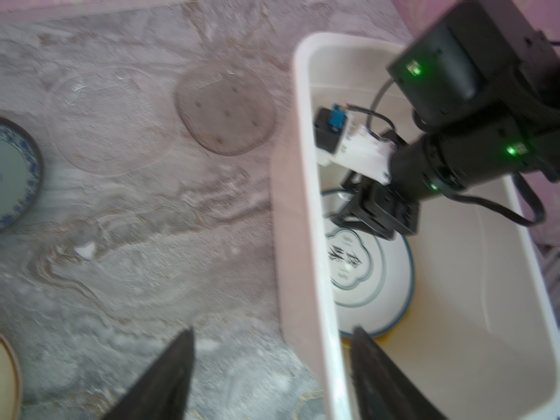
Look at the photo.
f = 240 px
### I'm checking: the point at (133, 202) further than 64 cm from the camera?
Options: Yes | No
No

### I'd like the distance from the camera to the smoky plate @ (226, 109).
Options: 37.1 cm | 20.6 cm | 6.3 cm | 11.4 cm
37.1 cm

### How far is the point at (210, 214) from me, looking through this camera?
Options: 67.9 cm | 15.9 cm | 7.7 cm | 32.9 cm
32.9 cm

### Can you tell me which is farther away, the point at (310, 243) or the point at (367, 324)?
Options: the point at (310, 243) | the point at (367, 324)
the point at (367, 324)

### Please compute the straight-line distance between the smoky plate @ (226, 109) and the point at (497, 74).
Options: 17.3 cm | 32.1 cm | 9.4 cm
32.1 cm

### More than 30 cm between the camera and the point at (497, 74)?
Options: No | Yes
No

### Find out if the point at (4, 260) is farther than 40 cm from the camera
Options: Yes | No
No

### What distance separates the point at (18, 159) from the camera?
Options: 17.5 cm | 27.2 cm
27.2 cm

